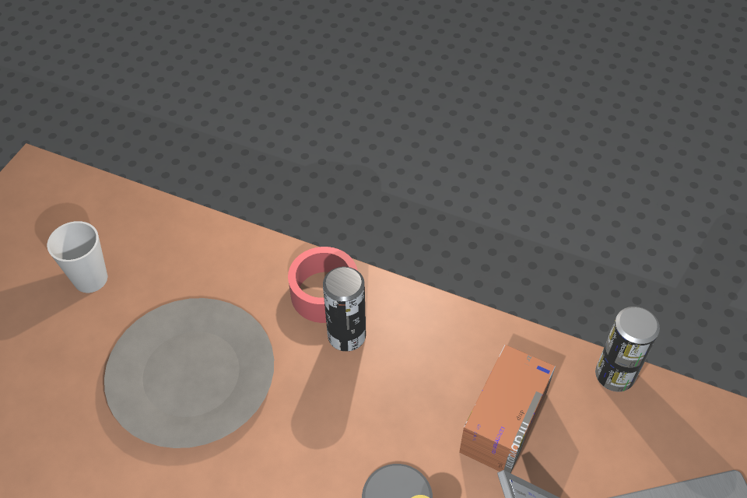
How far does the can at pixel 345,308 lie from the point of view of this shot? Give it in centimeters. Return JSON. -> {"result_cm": 111.1}
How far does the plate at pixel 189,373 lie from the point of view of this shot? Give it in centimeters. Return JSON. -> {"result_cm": 118.1}
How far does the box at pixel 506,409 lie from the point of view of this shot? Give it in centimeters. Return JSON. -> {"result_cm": 106.7}
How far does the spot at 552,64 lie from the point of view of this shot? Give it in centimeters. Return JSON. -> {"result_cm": 285.2}
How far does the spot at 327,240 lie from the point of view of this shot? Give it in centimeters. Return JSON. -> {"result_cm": 243.9}
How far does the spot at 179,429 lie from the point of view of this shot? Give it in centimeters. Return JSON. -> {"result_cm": 112.5}
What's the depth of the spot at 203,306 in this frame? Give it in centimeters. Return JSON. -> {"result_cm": 123.2}
